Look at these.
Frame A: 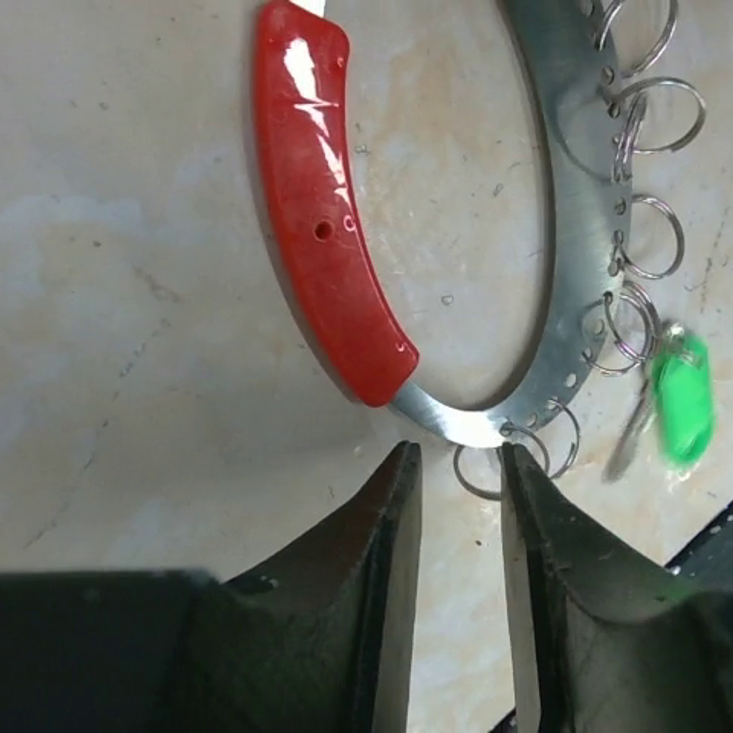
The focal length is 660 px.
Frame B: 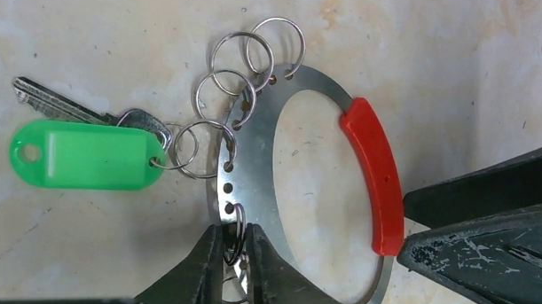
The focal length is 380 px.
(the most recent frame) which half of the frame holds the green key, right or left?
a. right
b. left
b. left
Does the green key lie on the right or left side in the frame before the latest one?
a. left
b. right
b. right
